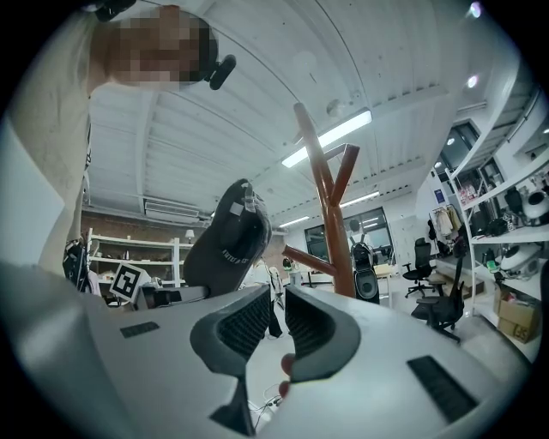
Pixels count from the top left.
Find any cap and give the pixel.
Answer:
(227, 236)
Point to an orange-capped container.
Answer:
orange-capped container not visible
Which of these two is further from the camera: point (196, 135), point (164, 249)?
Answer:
point (164, 249)
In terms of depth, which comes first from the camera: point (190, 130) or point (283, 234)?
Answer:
point (190, 130)
